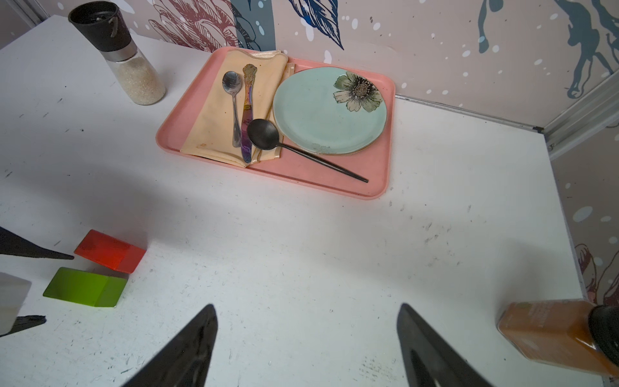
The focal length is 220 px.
How far in front of the tool tip does the pink tray at column 374, row 174 sit along the gripper's axis, ignoring sideways offset? In centimetres, please. Round it. Just the number.
=> 26
right shift needed to reach the pink tray at column 374, row 174?
=> yes
